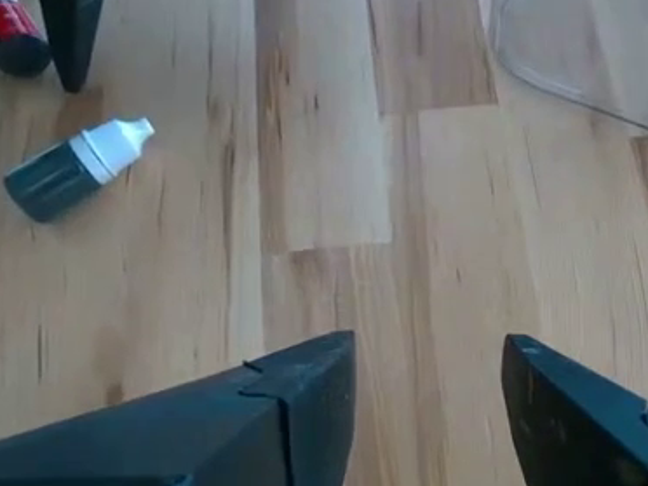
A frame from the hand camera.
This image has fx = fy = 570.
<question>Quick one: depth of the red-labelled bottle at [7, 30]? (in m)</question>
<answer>0.20 m</answer>
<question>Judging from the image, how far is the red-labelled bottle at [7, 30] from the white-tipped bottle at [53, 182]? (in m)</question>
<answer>0.06 m</answer>
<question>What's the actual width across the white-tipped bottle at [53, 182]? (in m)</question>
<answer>0.02 m</answer>
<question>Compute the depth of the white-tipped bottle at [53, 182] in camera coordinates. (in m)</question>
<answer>0.18 m</answer>
